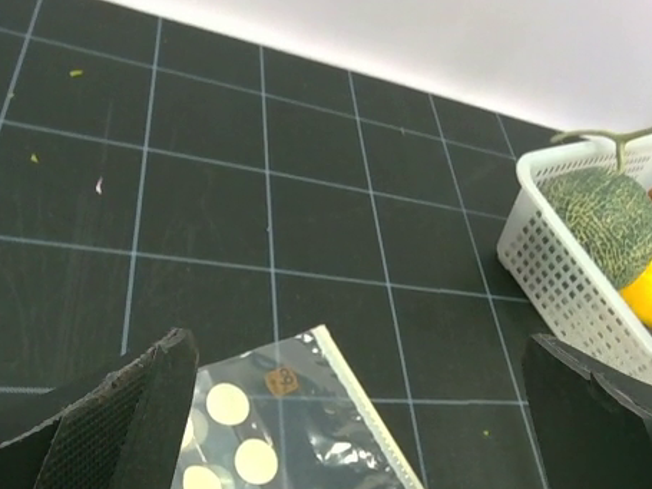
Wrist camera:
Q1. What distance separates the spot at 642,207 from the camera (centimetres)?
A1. About 46cm.

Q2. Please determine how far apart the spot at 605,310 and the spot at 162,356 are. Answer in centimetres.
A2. About 42cm.

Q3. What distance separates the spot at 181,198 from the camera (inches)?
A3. About 18in.

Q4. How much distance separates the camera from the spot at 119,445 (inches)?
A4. About 4in.

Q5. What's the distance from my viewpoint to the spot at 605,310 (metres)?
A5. About 0.45m.

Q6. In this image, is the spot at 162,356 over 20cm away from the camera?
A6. No.

